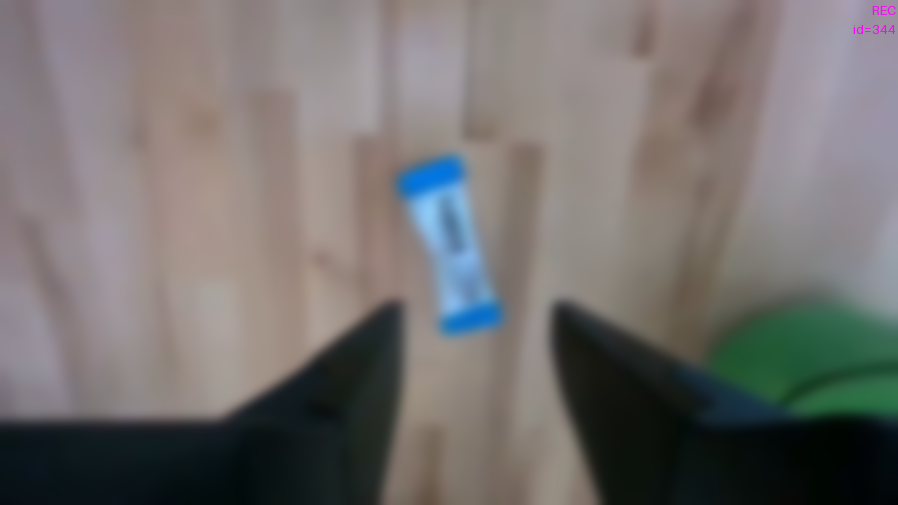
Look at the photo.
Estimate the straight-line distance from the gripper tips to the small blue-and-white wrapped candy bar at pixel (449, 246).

0.133m

